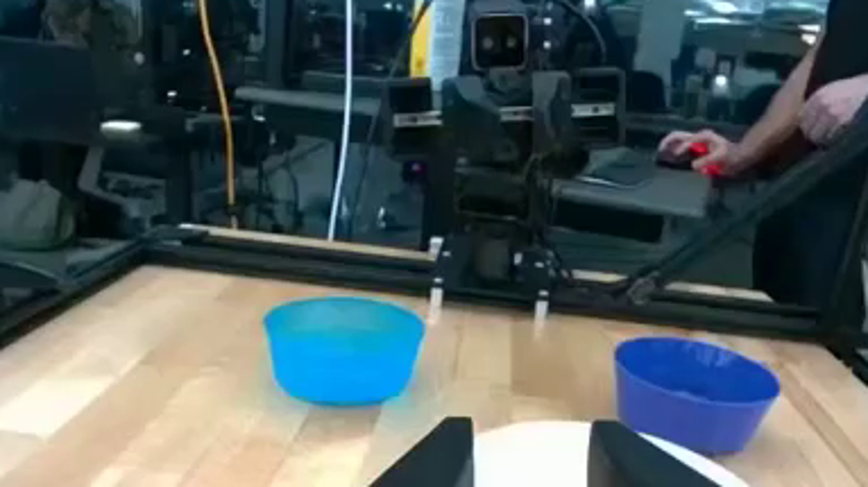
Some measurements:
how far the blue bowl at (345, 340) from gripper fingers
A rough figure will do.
About 42 cm straight-line.

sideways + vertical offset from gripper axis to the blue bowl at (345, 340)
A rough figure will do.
The gripper should go 9 cm to the left and 13 cm down.

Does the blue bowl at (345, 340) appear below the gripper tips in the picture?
No.

